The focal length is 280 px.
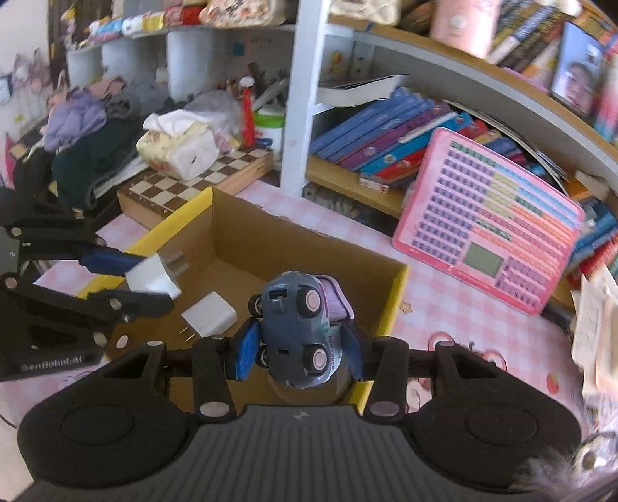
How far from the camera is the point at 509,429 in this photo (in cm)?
3.8

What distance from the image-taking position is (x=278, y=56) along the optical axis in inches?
25.89

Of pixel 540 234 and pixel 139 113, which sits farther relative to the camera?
pixel 139 113

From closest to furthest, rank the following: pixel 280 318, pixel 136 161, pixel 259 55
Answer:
pixel 280 318, pixel 136 161, pixel 259 55

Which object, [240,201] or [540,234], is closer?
[240,201]

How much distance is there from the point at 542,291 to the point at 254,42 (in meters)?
0.928

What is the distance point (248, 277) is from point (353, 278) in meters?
0.149

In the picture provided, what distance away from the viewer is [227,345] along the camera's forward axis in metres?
0.107

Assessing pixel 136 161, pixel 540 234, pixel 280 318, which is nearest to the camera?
pixel 280 318

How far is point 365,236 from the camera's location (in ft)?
1.576

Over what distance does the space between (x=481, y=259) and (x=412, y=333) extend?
0.189 metres

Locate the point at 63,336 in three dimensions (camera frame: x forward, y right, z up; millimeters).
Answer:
(93, -105, -36)

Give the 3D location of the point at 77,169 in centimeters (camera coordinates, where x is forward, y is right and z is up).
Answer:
(42.7, -43.9, 17.4)

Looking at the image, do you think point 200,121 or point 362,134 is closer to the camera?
point 200,121

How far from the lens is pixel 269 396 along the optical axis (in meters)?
0.276

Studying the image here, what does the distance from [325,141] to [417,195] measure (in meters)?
0.223

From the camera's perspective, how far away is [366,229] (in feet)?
1.614

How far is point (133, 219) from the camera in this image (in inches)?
17.17

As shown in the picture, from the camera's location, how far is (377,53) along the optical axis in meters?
0.535

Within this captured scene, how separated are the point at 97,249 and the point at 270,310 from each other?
12.0 cm

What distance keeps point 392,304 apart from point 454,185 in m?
0.276

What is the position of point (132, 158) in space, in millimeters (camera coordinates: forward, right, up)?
(472, -324, 192)

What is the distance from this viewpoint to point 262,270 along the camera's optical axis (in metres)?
0.371
